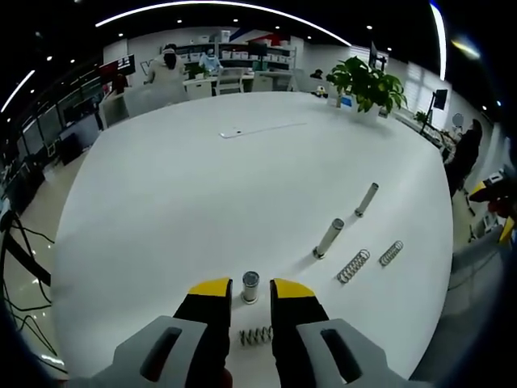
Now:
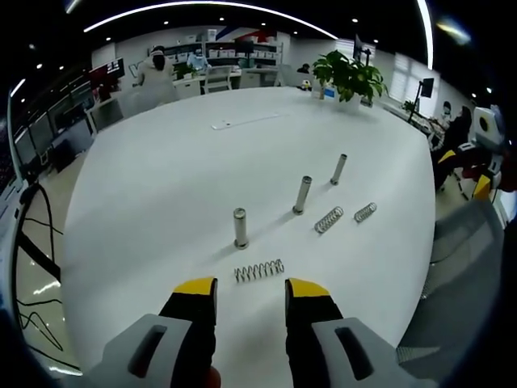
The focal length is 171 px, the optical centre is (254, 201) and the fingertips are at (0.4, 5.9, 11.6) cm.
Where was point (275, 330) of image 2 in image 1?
out of view
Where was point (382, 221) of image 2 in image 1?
[406, 262]
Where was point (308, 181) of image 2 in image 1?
[339, 226]
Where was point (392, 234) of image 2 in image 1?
[414, 276]
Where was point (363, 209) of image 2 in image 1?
[388, 250]
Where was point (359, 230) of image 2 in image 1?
[384, 274]
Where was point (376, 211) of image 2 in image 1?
[401, 250]
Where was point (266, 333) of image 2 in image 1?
out of view
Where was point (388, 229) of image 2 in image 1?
[411, 270]
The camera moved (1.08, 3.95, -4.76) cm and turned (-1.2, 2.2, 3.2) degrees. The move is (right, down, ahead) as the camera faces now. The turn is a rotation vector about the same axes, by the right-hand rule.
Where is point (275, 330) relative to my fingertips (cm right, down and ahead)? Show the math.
Same point in image 1: out of view, so can't triangulate
Depth by eye: about 13.1 cm
Right of the camera: about 2.0 cm
Down from the camera: about 12.5 cm
From the fingertips = (right, down, depth) - fingertips = (2.0, 12.5, 13.1) - (0.4, 5.9, 11.6) = (1.6, 6.6, 1.5) cm
Between the fingers? no
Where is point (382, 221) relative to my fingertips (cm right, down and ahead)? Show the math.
Same point in image 1: (406, 262)
Lens distortion: too large to triangulate
Depth by eye: about 22.4 cm
Right of the camera: about 21.1 cm
Down from the camera: about 3.4 cm
From the fingertips = (right, down, depth) - fingertips = (21.1, 3.4, 22.4) - (0.4, 5.9, 11.6) = (20.7, -2.5, 10.8) cm
Between the fingers? no
